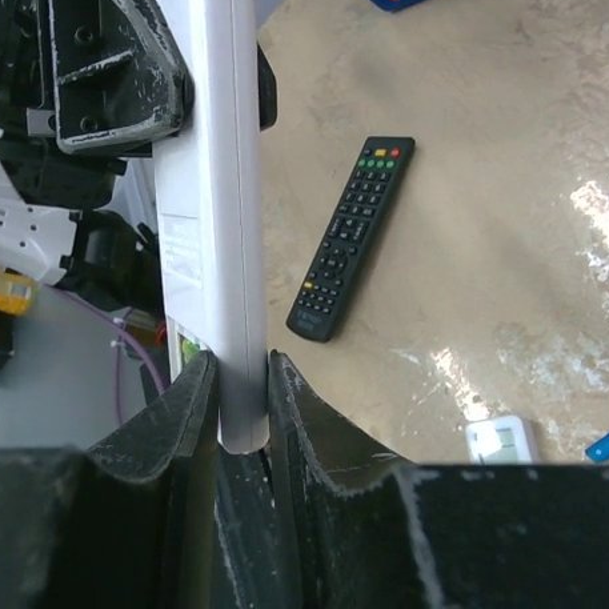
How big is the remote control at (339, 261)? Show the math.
Real span ~ 18.2 cm
Endpoints: (306, 337), (394, 137)
Span in the image = sqrt((394 - 306)**2 + (337 - 137)**2) = 219 px
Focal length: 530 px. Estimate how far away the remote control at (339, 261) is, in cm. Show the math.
Distance from the camera = focal length * real span / span in the image = 530 * 18.2 / 219 = 44.0 cm
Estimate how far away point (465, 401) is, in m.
0.347
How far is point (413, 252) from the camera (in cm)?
40.7
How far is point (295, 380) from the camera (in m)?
0.115
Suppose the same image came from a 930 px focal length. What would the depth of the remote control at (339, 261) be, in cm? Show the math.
Distance from the camera = focal length * real span / span in the image = 930 * 18.2 / 219 = 77.3 cm
